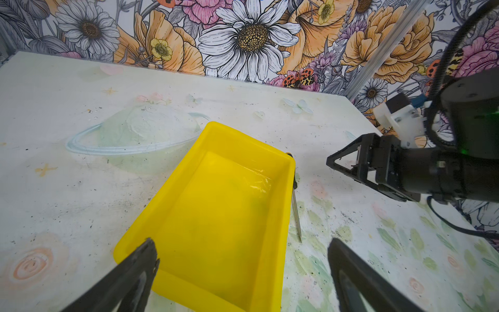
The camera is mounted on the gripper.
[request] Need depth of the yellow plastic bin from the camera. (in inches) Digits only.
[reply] 11.3
